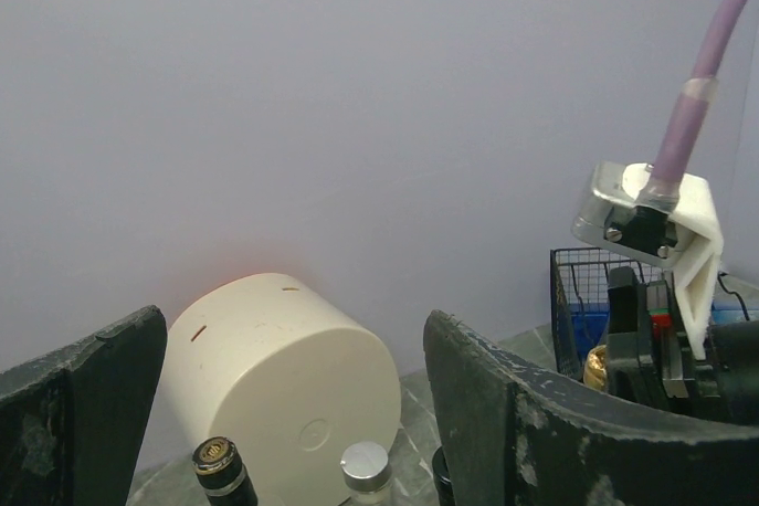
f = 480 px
[request] With the camera looking straight north, which compass direction, east or west, leads from the small black-capped bottle at [227, 488] toward the silver cap at [364, 463]?
a) west
b) east
[reply] b) east
[request] To push the silver cap at [364, 463] away from the small black-capped bottle at [227, 488], which side of the silver cap at [364, 463] does my hand go on, left or right, from the camera's view?
a) left
b) right
[reply] a) left
